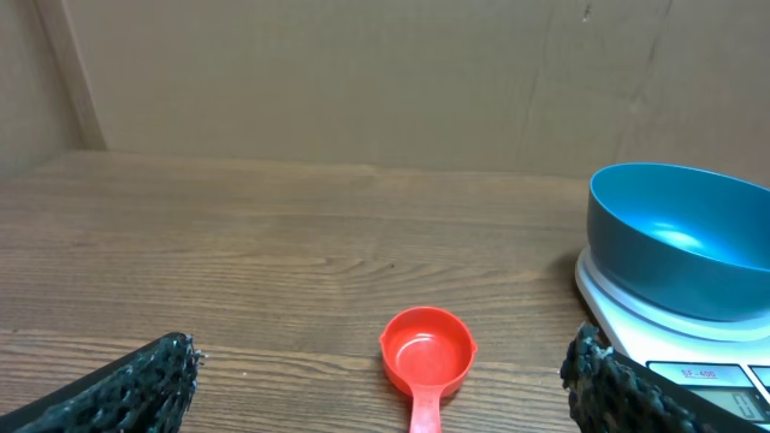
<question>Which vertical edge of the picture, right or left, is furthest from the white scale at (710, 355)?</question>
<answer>left</answer>
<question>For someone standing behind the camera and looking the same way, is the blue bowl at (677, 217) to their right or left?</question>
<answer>right</answer>
